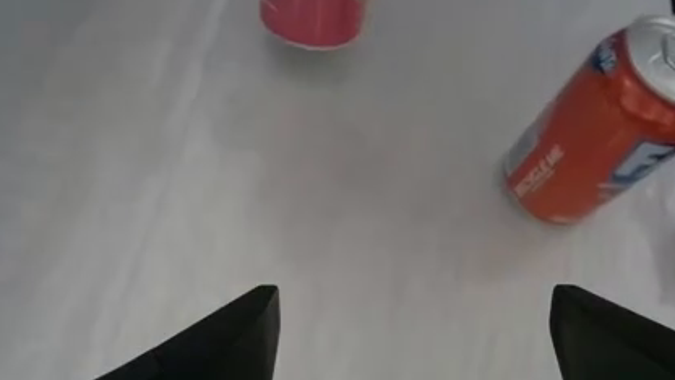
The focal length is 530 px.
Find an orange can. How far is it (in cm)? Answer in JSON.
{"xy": [615, 122], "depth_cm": 24.4}
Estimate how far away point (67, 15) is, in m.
0.328
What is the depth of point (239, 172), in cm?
30.6
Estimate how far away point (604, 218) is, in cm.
34.4
